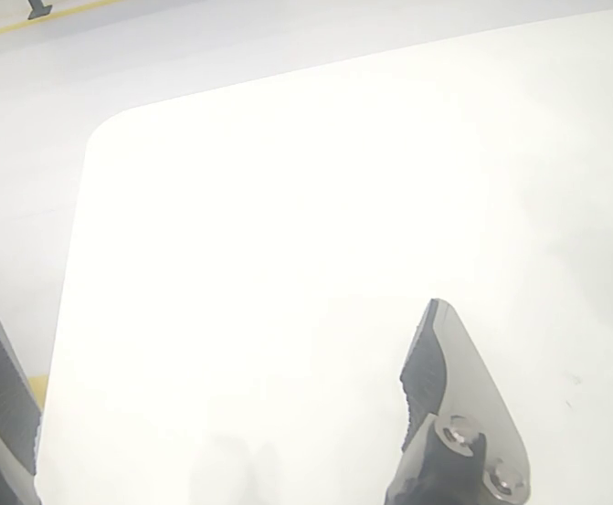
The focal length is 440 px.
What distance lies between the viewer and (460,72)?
1.450 ft

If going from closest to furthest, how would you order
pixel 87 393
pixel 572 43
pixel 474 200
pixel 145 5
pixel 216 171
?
pixel 87 393 → pixel 474 200 → pixel 216 171 → pixel 572 43 → pixel 145 5

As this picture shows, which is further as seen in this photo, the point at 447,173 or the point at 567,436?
the point at 447,173

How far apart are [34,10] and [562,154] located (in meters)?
3.193

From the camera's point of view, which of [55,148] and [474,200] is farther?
[55,148]

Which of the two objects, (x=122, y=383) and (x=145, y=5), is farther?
(x=145, y=5)

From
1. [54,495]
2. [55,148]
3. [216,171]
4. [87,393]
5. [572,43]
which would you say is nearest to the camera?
[54,495]

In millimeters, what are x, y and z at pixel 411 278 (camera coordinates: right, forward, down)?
(66, 300, 17)

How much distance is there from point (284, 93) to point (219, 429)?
1.084ft

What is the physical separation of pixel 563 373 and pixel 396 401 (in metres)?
0.089

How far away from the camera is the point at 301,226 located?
1.096ft

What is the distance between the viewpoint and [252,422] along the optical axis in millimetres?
240

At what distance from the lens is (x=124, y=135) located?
426 millimetres

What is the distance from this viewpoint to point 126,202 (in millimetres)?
364

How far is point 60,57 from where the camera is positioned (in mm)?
2119

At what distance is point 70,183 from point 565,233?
5.115 feet

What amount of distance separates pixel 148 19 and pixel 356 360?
2.555 metres

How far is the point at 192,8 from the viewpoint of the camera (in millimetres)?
2301

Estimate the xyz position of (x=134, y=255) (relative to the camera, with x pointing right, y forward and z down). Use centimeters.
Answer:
(-13.2, 32.4, 0.1)

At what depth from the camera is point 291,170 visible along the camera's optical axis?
37.4 centimetres

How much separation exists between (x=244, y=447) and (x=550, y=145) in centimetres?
32.0

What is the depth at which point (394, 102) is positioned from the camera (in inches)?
16.62

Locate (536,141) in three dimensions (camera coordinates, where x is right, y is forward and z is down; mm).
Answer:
(175, 378, -85)
